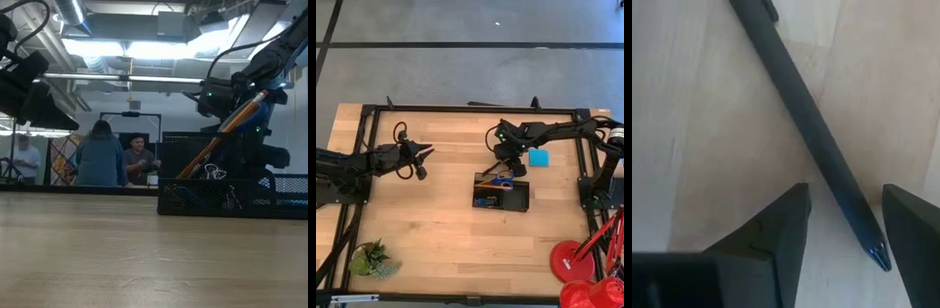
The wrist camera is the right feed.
fingertips → the black pen at <806, 111>: 1.5 in
